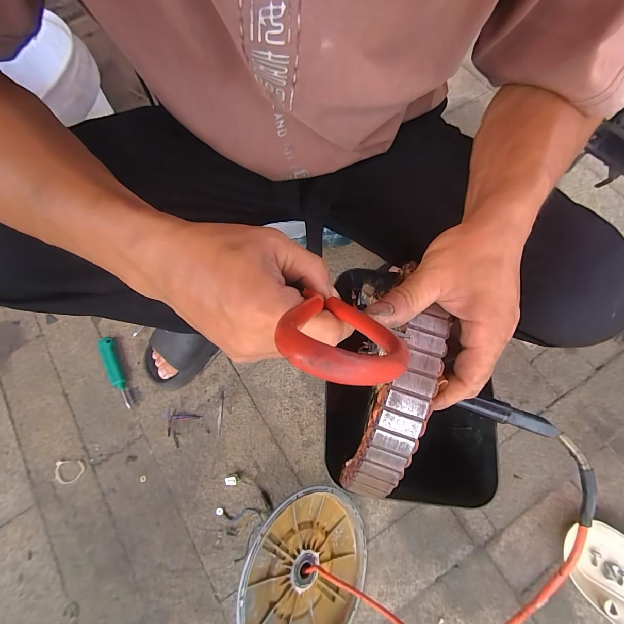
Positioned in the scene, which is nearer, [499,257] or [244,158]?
[499,257]

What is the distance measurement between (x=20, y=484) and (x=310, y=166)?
0.700 m

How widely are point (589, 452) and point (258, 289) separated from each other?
0.723 meters

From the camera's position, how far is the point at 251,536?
1.749ft

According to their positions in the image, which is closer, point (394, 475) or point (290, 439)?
point (394, 475)

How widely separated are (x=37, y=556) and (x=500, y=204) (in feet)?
2.598

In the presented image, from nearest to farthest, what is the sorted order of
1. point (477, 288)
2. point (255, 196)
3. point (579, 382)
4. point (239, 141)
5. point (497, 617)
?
1. point (477, 288)
2. point (239, 141)
3. point (255, 196)
4. point (497, 617)
5. point (579, 382)

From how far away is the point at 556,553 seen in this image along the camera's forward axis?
1.727 ft

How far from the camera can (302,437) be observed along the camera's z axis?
0.589 metres

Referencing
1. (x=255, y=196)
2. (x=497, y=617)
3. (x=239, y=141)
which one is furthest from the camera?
(x=497, y=617)

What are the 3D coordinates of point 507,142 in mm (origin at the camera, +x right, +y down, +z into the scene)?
(152, -132, 250)

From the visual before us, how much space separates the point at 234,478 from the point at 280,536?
133 mm

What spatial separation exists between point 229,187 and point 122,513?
55.6 centimetres

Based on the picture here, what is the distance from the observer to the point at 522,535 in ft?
1.761

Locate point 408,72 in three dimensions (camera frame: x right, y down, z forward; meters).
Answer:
(0.074, -0.182, 0.245)

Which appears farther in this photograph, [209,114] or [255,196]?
[255,196]

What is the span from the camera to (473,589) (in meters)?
0.512

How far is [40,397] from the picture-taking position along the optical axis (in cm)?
59.6

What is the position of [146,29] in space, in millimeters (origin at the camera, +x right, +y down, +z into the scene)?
(-107, -182, 207)

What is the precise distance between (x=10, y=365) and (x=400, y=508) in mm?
776

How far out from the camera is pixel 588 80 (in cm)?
22.1

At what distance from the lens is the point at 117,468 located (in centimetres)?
56.6

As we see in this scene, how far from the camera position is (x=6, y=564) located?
0.513 m
